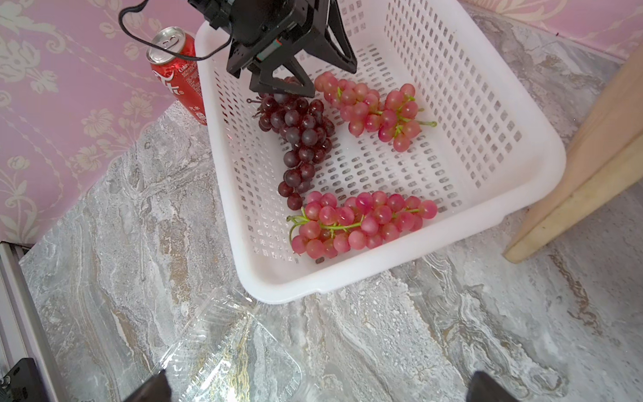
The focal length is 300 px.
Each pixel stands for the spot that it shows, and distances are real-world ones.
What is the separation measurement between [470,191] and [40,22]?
56.3 centimetres

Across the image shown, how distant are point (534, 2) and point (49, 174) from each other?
74.4 centimetres

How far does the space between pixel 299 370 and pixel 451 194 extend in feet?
0.78

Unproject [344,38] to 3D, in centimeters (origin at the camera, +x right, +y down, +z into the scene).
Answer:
(2.3, -14.9, 30.9)

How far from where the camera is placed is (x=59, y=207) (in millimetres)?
523

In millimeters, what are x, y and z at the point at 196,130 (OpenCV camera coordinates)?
(-194, -101, 468)

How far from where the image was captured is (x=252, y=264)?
24.9 cm

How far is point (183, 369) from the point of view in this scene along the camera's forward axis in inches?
13.13

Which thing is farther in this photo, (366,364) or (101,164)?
(101,164)

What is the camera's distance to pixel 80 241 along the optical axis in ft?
1.45

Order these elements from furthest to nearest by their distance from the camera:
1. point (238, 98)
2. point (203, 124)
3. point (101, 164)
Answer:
point (101, 164), point (203, 124), point (238, 98)

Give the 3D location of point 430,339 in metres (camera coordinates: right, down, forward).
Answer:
(0.105, 0.125, 0.289)

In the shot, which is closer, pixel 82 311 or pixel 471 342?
pixel 471 342

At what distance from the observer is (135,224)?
0.43 metres

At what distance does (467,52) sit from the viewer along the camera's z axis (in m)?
0.29

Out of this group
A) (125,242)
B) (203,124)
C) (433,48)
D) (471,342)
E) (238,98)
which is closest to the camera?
(471,342)

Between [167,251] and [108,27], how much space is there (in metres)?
0.32

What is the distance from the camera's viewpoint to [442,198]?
333 millimetres

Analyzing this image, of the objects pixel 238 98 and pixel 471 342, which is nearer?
pixel 471 342

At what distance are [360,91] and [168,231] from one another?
30.7 cm

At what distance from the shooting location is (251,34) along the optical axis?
26.2cm

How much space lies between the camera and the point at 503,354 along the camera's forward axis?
0.890 ft

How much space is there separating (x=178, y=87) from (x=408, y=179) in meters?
0.30
